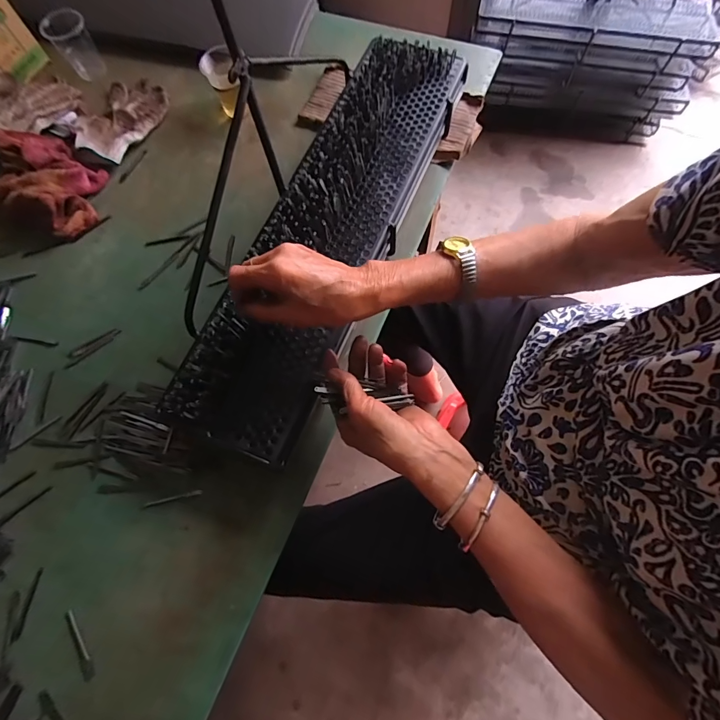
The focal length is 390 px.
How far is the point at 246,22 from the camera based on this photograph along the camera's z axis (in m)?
0.689

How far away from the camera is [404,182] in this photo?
49.2cm

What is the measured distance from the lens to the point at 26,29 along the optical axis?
662 mm

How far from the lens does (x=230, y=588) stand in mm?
408

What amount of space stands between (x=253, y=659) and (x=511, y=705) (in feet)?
1.846

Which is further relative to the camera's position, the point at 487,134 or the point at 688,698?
the point at 487,134

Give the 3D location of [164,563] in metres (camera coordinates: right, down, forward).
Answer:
(-0.209, 0.217, 0.416)

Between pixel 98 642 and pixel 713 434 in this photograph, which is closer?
pixel 713 434

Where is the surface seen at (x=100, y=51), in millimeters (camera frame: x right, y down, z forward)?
(-456, -542, 686)

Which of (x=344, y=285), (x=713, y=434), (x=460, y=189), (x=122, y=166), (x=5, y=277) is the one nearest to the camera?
(x=713, y=434)

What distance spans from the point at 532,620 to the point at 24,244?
759 millimetres

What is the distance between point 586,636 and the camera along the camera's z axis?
0.867 ft

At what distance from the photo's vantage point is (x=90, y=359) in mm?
501

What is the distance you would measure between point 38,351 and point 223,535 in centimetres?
34.4

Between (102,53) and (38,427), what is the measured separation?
661 millimetres

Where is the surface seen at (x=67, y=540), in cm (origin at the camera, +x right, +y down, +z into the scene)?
(-31.9, 19.7, 42.6)

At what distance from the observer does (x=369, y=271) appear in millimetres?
358

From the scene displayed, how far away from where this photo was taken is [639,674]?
0.251m

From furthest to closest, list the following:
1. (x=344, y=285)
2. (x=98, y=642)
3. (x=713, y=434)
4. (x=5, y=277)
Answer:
(x=5, y=277) > (x=98, y=642) > (x=344, y=285) > (x=713, y=434)

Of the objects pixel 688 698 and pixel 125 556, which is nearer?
pixel 688 698

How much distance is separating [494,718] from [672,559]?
880mm

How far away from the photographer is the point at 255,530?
42.4 centimetres

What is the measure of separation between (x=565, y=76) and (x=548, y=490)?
1.387 m
